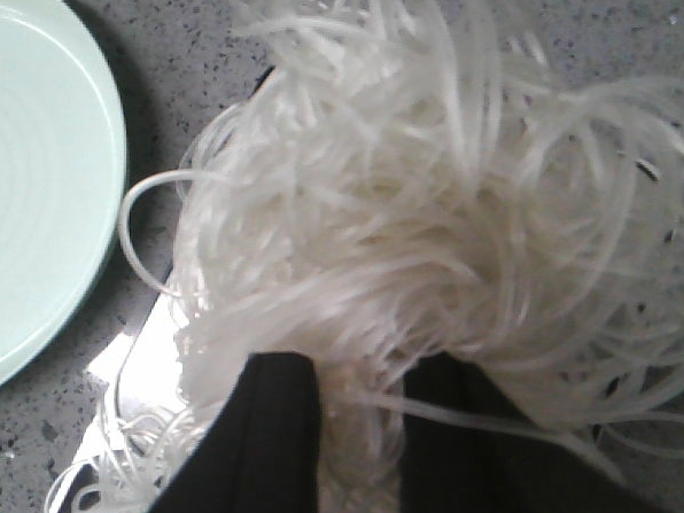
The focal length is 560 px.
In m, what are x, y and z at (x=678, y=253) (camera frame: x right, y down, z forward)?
(0.113, -0.001, 0.191)

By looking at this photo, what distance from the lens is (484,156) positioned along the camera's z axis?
0.371 ft

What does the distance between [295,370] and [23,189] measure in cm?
17.3

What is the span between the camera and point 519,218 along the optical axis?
0.378ft

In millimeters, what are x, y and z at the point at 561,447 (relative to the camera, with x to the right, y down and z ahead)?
(31, 27, 81)

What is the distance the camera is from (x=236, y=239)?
0.126 meters

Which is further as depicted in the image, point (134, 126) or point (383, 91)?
point (134, 126)

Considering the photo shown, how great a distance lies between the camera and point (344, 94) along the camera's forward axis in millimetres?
121

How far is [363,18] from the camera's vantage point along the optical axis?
13.8 centimetres

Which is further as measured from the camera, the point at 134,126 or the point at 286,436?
the point at 134,126

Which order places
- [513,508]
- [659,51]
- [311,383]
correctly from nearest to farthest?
[513,508]
[311,383]
[659,51]

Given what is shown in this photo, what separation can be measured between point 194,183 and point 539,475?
10.6 cm

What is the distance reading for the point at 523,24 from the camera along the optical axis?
218 millimetres

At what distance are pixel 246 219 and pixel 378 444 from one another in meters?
0.055

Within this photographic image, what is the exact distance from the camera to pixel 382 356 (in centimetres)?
10.5

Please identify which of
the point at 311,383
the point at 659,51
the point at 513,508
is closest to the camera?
the point at 513,508

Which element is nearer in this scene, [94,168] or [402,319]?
[402,319]

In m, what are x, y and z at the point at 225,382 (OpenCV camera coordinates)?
(-0.025, 0.027, 0.124)

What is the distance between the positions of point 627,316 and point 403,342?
101 mm

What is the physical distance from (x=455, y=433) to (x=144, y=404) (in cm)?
13.4

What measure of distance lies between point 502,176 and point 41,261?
0.578ft

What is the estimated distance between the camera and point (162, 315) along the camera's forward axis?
19.5cm

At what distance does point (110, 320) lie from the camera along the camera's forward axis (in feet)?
0.698
